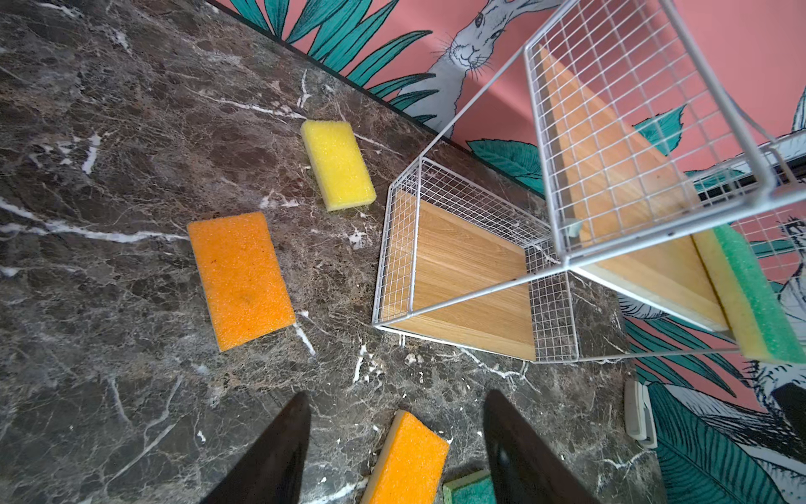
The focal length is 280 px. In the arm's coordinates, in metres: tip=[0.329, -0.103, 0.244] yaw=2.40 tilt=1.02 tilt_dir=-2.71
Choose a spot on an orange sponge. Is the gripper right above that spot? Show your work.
Orange sponge: at (233, 249)
Where the gripper would land: (268, 392)
Offset right in the image ≈ -0.056 m
Offset up in the image ≈ 0.119 m
Image right, in the arm's axes = (cos(yaw), sin(yaw)) = (cos(2.40), sin(2.40)) = (-0.737, 0.675)
Image up, in the arm's axes = (-sin(yaw), cos(yaw)) = (-0.675, -0.737)
Move = offset right × image right + offset up × image up = -0.056 × (-0.737, 0.675) + 0.119 × (-0.675, -0.737) = (-0.039, -0.126) m
New position = tip + move = (0.329, -0.103) + (-0.039, -0.126) = (0.290, -0.229) m
Length of the move = √((-0.039)² + (-0.126)²) = 0.132 m
Lined up (within 0.02 m)? 0.132 ≥ 0.02, so no
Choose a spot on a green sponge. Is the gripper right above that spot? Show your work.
Green sponge: at (728, 244)
Where the gripper would land: (268, 392)
Offset right in the image ≈ 0.353 m
Offset up in the image ≈ 0.119 m
Image right, in the arm's axes = (cos(yaw), sin(yaw)) = (cos(2.40), sin(2.40)) = (-0.737, 0.675)
Image up, in the arm's axes = (-sin(yaw), cos(yaw)) = (-0.675, -0.737)
Move = offset right × image right + offset up × image up = 0.353 × (-0.737, 0.675) + 0.119 × (-0.675, -0.737) = (-0.340, 0.151) m
New position = tip + move = (0.329, -0.103) + (-0.340, 0.151) = (-0.011, 0.048) m
Length of the move = √((-0.340)² + 0.151²) = 0.372 m
Lined up (within 0.02 m)? 0.372 ≥ 0.02, so no
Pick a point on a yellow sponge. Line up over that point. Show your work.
Yellow sponge: at (331, 145)
Where the gripper would land: (268, 392)
Offset right in the image ≈ 0.026 m
Offset up in the image ≈ 0.276 m
Image right, in the arm's axes = (cos(yaw), sin(yaw)) = (cos(2.40), sin(2.40)) = (-0.737, 0.675)
Image up, in the arm's axes = (-sin(yaw), cos(yaw)) = (-0.675, -0.737)
Move = offset right × image right + offset up × image up = 0.026 × (-0.737, 0.675) + 0.276 × (-0.675, -0.737) = (-0.205, -0.186) m
New position = tip + move = (0.329, -0.103) + (-0.205, -0.186) = (0.124, -0.289) m
Length of the move = √((-0.205)² + (-0.186)²) = 0.277 m
Already lined up (within 0.02 m)? 0.277 ≥ 0.02, so no
